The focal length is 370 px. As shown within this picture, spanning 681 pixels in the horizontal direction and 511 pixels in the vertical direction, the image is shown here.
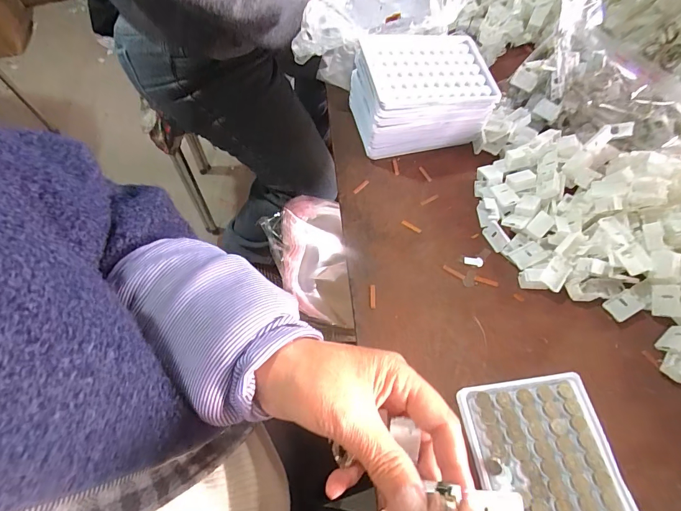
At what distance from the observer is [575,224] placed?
1.164 feet

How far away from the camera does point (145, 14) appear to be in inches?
23.56

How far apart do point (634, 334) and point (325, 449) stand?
44.3cm

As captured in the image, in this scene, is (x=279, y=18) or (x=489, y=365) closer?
(x=489, y=365)

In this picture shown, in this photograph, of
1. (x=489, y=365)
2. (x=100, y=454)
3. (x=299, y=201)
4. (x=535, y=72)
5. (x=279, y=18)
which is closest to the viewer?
(x=100, y=454)

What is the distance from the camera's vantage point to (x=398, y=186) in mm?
404

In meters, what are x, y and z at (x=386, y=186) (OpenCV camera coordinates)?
(0.050, -0.075, 0.401)

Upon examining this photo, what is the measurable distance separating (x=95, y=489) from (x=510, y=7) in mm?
674

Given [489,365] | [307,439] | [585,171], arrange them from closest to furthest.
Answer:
[489,365], [585,171], [307,439]

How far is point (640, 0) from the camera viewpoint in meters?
0.474

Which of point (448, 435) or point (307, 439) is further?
point (307, 439)

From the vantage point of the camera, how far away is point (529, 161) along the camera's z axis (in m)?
0.390

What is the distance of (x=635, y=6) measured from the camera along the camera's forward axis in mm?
481

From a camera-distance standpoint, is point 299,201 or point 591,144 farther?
point 299,201

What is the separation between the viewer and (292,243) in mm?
852

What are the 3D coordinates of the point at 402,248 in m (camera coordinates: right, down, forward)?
(0.062, -0.007, 0.369)

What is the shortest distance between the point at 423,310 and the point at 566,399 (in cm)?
12.5

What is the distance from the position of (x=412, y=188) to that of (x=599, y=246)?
18.1 cm

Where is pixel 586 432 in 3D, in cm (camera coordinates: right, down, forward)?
(17.8, 12.8, 26.7)

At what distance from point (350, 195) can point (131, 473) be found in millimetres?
293

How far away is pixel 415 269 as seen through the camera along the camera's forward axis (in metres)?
0.356

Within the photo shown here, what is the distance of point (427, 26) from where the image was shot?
40.9 cm

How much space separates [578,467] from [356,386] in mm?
174
